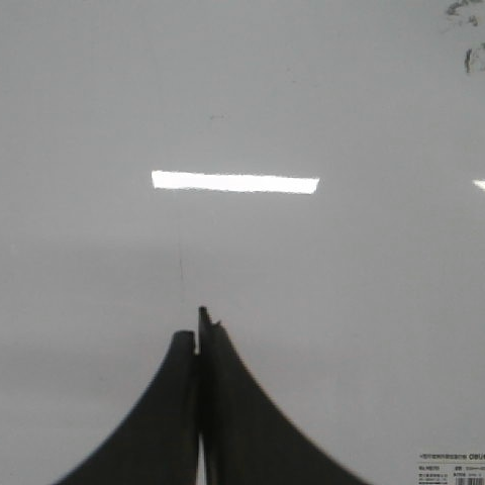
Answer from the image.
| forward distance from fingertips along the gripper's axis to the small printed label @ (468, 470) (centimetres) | 15 |
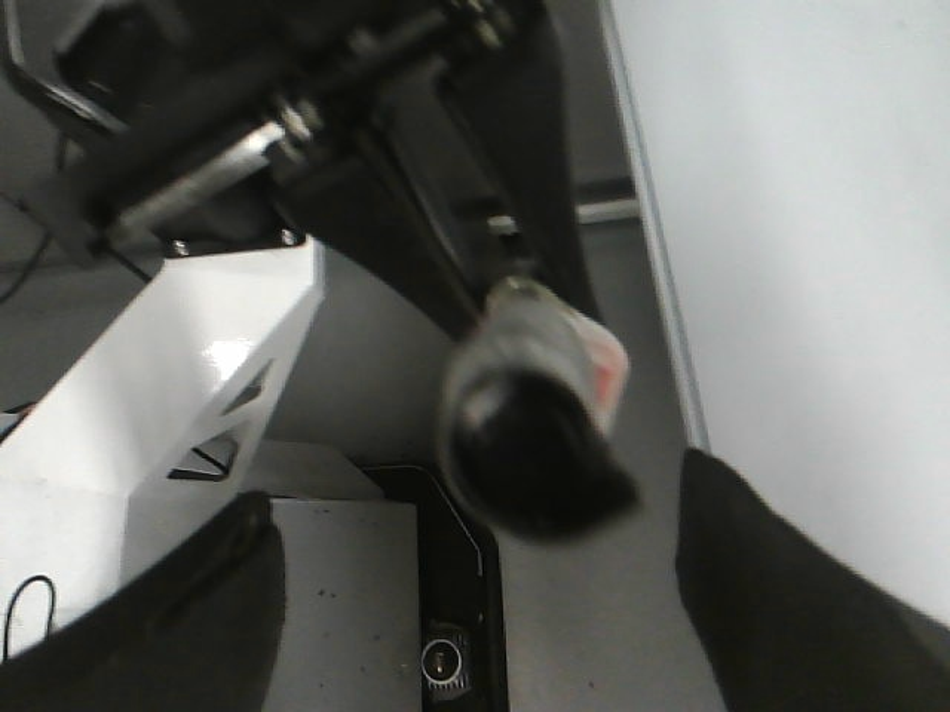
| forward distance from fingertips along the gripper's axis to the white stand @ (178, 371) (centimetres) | 36 |
